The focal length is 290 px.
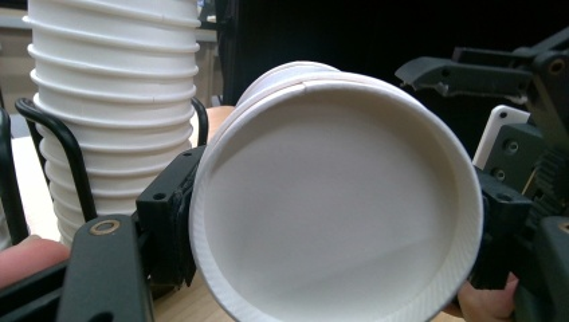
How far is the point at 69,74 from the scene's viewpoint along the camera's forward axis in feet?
0.454

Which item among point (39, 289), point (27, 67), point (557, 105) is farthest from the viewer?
point (27, 67)

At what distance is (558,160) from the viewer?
0.114 metres

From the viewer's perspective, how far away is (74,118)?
0.145 meters

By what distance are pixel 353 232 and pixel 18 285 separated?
7.7cm

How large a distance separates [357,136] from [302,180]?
1.8 cm

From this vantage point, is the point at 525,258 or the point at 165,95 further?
the point at 165,95

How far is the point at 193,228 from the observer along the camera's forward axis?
76mm

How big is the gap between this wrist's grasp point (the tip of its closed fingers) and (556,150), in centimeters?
9.9

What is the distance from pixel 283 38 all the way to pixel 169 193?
1.333 meters

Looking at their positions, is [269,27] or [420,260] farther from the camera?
[269,27]

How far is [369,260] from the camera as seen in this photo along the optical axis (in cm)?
7.9

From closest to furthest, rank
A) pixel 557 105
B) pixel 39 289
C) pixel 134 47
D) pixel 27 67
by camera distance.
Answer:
pixel 39 289, pixel 557 105, pixel 134 47, pixel 27 67

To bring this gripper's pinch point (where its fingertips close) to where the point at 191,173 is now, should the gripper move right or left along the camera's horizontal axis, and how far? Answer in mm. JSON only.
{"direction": "left", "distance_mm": 37}

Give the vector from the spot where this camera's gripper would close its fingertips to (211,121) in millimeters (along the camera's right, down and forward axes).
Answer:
(-147, -82, 438)

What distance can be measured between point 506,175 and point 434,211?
0.118 metres

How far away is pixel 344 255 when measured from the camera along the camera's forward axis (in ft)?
0.259

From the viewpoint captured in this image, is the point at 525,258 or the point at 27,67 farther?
the point at 27,67

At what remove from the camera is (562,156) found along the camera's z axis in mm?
113

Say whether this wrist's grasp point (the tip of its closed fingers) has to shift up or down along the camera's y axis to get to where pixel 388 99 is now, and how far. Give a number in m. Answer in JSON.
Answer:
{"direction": "up", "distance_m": 0.022}

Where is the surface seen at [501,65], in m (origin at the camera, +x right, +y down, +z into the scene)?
(0.075, -0.033, 0.100)

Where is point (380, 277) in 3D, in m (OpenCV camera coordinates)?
(0.026, 0.032, 0.079)

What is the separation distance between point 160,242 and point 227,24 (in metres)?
1.657

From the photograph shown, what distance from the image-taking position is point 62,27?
0.131 meters

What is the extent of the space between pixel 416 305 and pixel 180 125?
0.155 metres

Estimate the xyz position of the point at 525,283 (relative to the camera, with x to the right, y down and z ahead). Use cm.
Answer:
(5.9, 3.0, 7.1)

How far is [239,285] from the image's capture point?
3.11 inches
